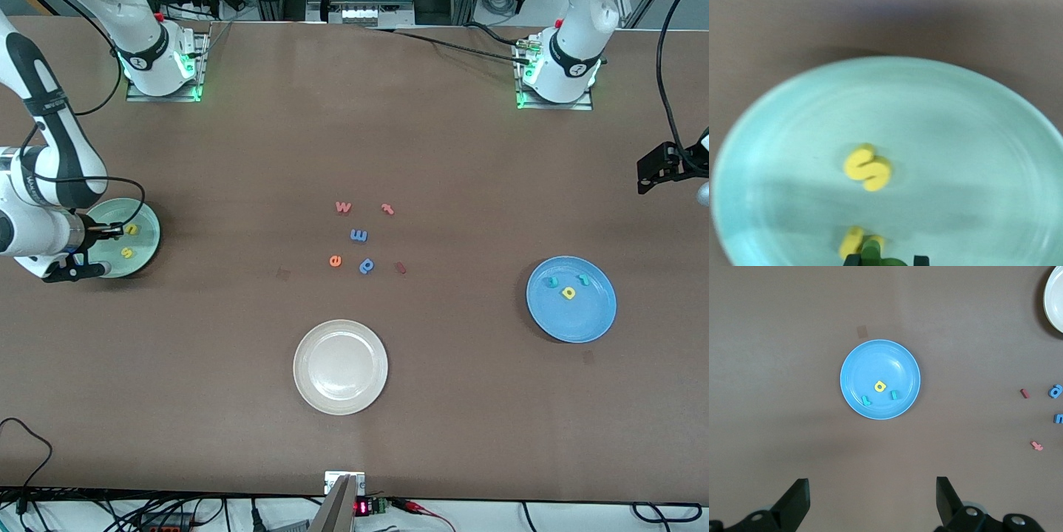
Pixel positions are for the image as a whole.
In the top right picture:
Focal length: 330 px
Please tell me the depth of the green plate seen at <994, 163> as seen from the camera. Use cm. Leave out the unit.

17.2

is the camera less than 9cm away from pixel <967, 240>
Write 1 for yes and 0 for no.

0

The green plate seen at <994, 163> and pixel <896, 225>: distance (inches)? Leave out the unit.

2.8

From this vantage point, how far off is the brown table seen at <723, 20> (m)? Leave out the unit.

0.162

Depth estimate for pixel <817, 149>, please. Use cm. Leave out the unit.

18.0

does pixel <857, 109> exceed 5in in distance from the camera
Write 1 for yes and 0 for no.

1

